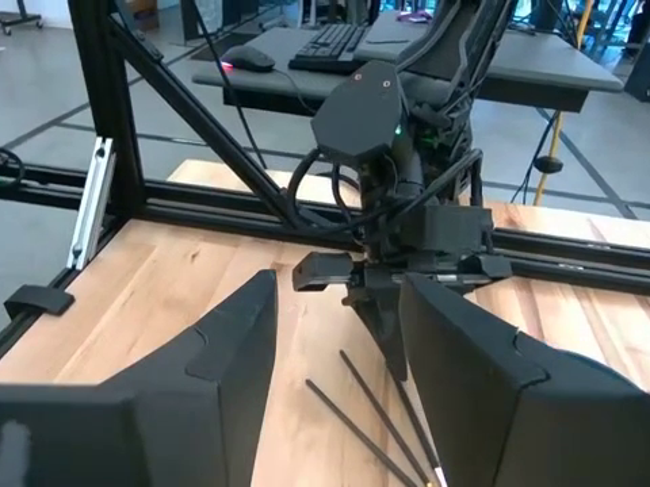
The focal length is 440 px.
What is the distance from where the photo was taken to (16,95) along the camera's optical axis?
3104 mm

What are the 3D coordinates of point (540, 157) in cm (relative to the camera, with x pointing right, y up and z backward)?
(52.5, 20.9, -108.8)

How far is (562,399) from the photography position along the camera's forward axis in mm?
53

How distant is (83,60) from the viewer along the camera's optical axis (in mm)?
440

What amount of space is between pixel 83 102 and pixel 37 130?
21.07 inches

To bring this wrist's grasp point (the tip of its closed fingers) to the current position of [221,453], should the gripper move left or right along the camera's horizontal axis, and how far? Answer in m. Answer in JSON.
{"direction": "left", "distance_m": 0.020}

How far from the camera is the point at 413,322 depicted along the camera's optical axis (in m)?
0.097

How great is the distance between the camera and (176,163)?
8.170ft

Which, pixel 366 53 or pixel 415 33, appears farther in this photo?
pixel 415 33

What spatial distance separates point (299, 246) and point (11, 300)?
0.305 m

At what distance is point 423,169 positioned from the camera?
37.1cm

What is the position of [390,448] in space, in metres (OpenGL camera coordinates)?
(0.050, -0.157, -0.336)

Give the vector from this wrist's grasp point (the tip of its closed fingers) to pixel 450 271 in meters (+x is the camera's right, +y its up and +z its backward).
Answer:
(0.097, -0.004, -0.257)

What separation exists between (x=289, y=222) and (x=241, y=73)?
499mm

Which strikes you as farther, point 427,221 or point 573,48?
point 573,48

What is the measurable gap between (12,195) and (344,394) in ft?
1.682

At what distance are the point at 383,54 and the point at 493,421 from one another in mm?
818

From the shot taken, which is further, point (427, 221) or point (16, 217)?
point (16, 217)

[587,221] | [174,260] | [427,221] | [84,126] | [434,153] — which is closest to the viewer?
[427,221]

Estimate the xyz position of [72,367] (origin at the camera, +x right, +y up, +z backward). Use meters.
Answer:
(-0.217, -0.107, -0.365)

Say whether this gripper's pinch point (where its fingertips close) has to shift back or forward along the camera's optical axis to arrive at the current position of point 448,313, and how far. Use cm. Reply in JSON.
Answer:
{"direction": "back", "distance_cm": 2.6}

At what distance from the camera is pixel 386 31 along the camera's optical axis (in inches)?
35.82

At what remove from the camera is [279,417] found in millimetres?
347

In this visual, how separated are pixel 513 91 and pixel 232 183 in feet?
1.759

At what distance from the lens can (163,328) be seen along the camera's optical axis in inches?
16.18

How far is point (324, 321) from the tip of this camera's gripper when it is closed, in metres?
0.334

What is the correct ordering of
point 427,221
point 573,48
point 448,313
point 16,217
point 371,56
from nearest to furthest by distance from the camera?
point 448,313, point 427,221, point 371,56, point 573,48, point 16,217
